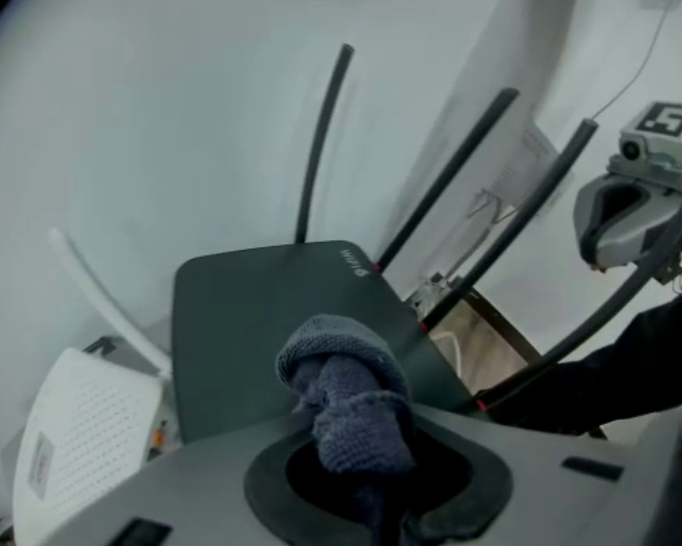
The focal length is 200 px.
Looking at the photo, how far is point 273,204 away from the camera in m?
0.25

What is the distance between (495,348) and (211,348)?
3.286 ft

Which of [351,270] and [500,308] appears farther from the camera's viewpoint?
[500,308]

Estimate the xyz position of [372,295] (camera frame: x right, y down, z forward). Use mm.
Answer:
(27, 19, 175)

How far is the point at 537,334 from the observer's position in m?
0.64

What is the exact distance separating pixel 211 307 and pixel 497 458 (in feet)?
0.56

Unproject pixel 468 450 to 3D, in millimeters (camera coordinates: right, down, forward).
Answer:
(38, 55, 42)

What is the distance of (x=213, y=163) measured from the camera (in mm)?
172

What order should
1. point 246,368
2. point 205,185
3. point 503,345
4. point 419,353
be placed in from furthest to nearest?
point 503,345, point 205,185, point 419,353, point 246,368

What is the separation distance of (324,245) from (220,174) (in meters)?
0.12

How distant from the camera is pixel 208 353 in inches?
4.36

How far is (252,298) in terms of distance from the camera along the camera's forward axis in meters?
0.15

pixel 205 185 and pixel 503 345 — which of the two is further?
pixel 503 345

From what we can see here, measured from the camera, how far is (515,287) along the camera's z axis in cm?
66.7

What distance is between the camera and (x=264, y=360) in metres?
0.12

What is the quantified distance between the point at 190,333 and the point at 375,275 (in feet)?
0.52

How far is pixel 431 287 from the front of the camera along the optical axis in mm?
611

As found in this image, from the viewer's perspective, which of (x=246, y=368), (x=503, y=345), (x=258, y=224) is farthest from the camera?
(x=503, y=345)

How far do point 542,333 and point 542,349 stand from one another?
0.10 m

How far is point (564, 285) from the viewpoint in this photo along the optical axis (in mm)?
520

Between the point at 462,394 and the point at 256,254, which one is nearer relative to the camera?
the point at 462,394

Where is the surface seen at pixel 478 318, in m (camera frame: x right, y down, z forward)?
(0.631, 0.199, 0.795)

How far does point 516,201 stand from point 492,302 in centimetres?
52.3
